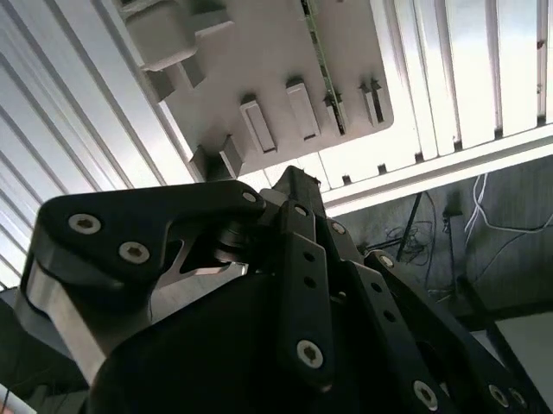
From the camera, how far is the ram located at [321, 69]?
Roughly 0.31 m
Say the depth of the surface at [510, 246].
Roughly 1.44 m
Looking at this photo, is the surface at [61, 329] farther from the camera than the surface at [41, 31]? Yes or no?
No
